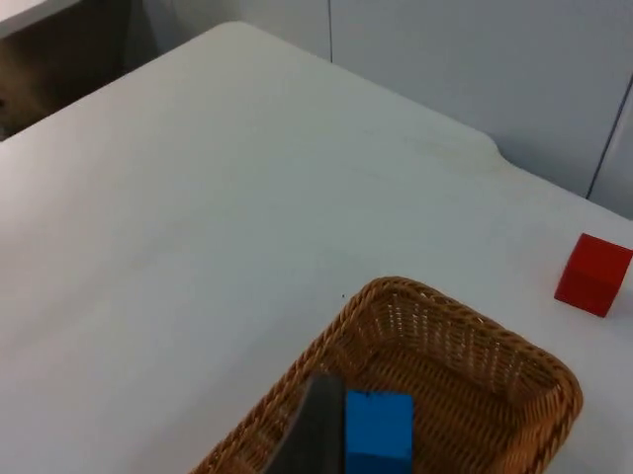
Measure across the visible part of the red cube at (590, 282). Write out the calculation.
Real span ≈ 6.7 cm
Edges: (580, 308), (607, 241)
Span in pixels = √((607 - 580)² + (308 - 241)²) = 72 px
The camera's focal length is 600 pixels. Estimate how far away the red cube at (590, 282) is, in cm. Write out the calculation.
Distance from the camera = focal length × real span / span in pixels = 600 × 6.7 / 72 = 55.8 cm
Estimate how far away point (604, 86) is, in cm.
61.9
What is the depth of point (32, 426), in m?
0.529
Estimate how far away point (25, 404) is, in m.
0.543
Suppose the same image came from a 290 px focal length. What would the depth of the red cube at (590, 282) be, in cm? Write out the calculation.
Distance from the camera = focal length × real span / span in pixels = 290 × 6.7 / 72 = 27.0 cm
